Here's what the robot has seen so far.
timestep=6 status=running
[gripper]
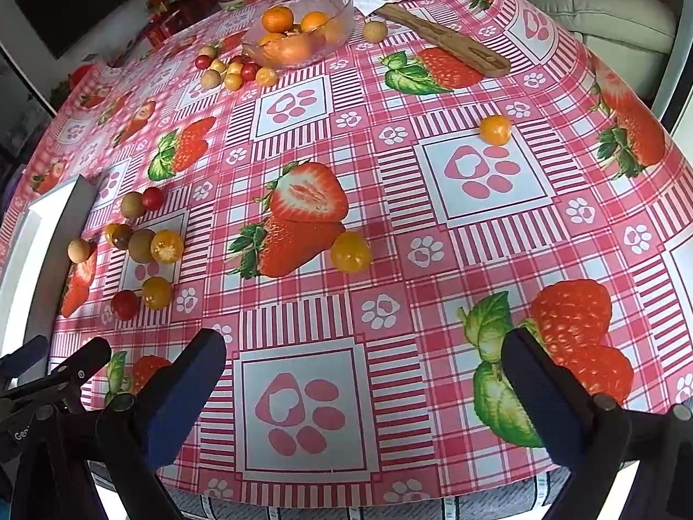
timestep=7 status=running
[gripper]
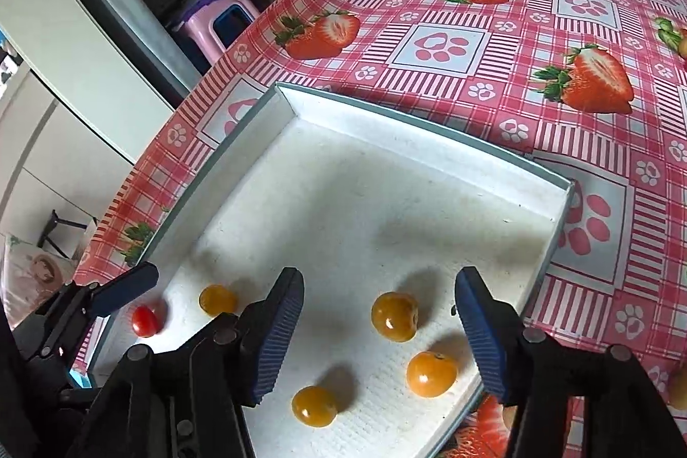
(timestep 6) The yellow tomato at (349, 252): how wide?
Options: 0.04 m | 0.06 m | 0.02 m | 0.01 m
0.02 m
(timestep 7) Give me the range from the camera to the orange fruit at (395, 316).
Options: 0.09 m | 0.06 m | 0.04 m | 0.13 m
0.13 m
